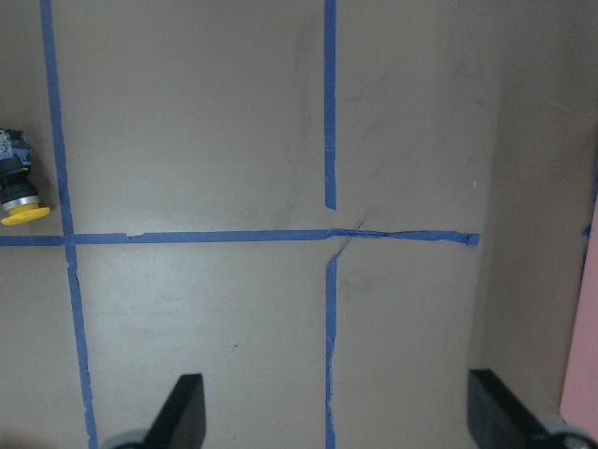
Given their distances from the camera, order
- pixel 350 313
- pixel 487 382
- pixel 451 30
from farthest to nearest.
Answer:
pixel 350 313 → pixel 451 30 → pixel 487 382

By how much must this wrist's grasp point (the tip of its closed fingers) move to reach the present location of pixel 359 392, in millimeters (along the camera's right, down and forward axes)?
(45, 104, 261)

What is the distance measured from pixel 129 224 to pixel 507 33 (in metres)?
0.37

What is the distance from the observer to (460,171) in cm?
38.1

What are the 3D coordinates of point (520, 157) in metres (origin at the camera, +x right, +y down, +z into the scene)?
(0.193, -0.060, 0.378)

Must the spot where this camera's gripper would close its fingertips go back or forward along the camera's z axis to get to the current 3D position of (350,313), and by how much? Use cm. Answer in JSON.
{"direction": "forward", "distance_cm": 24.7}

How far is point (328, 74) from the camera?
1.211ft

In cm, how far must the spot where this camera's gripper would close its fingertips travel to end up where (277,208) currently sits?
24.4

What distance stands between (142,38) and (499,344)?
1.387 feet

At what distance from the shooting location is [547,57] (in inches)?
14.29

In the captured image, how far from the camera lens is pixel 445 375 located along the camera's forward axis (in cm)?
41.6

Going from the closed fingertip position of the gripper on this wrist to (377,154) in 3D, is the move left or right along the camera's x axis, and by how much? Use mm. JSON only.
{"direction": "right", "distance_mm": 56}

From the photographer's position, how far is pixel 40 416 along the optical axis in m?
0.43

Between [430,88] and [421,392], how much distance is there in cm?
28.3

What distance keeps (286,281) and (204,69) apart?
200 millimetres

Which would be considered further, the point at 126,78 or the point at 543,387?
the point at 543,387

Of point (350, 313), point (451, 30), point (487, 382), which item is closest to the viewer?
point (487, 382)

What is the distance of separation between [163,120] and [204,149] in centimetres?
4.2

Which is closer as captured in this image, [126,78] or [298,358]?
[126,78]

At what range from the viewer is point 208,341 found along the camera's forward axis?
415 mm

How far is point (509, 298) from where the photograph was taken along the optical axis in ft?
1.32

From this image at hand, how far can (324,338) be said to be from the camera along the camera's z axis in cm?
41.2

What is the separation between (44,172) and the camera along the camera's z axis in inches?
15.36

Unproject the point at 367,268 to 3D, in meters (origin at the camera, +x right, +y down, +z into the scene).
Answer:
(0.062, 0.039, 0.399)

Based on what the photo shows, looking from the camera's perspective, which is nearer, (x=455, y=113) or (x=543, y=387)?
(x=455, y=113)

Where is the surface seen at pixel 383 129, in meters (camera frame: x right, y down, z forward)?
(0.072, -0.084, 0.376)

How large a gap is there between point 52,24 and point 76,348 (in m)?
0.29
